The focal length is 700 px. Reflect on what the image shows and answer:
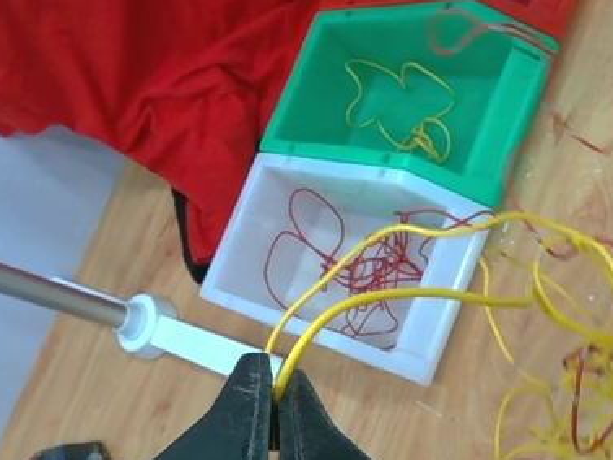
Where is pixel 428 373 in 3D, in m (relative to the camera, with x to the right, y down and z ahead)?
(0.076, 0.089, 0.435)

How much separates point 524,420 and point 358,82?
11.21 inches

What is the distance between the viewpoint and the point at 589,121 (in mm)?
470

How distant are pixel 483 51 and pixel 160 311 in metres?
0.35

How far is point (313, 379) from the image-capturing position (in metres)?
0.53

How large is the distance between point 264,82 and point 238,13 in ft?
0.22

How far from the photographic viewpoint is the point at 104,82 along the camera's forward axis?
2.252 feet

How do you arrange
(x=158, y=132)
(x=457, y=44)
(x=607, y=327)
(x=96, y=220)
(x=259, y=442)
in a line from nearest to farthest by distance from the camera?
(x=259, y=442), (x=607, y=327), (x=457, y=44), (x=158, y=132), (x=96, y=220)

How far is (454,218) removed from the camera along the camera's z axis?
450 mm

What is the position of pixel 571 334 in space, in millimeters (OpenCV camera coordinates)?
(158, 63, 422)

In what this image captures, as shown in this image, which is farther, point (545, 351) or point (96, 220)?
point (96, 220)

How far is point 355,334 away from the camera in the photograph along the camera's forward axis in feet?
1.65

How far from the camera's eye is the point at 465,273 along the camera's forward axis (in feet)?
1.47

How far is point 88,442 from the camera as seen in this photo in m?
0.67

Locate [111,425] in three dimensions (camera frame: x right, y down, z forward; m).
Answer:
(-0.188, 0.188, 0.655)

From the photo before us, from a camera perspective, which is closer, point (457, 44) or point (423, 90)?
point (457, 44)

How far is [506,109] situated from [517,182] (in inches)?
2.03

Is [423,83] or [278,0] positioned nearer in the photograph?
[423,83]

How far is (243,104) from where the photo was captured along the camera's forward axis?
65.3 cm

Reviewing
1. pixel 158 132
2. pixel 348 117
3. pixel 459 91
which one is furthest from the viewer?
pixel 158 132

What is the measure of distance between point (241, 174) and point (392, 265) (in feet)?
0.63

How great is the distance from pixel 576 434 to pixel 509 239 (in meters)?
0.13

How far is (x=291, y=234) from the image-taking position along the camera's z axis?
558 millimetres
